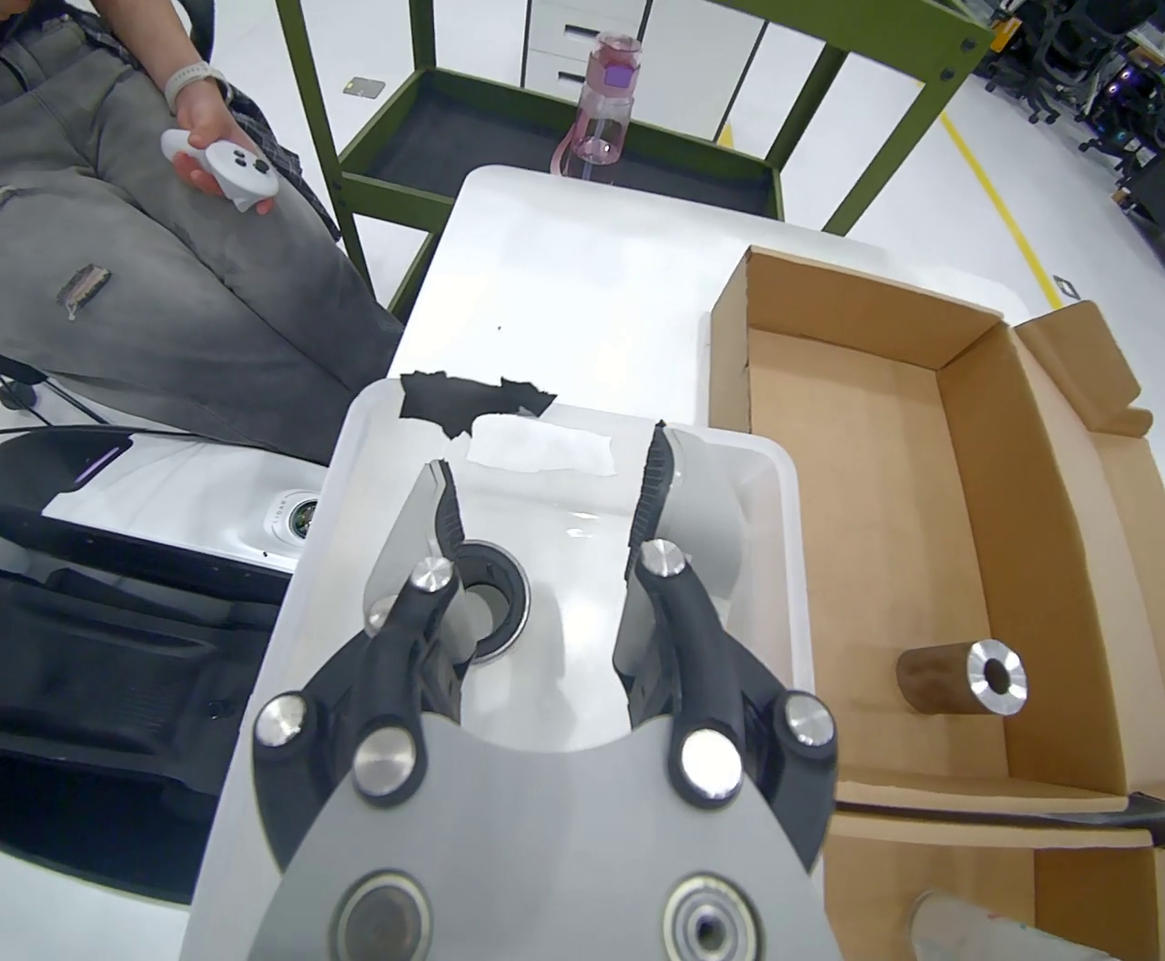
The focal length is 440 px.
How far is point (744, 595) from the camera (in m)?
0.207
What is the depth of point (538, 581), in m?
0.263
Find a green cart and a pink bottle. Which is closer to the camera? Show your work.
Green cart: at (498, 131), depth ≈ 75.5 cm
Pink bottle: at (597, 119), depth ≈ 59.3 cm
Compare the depths: 59.3 < 75.5
Answer: pink bottle
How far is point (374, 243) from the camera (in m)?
1.153
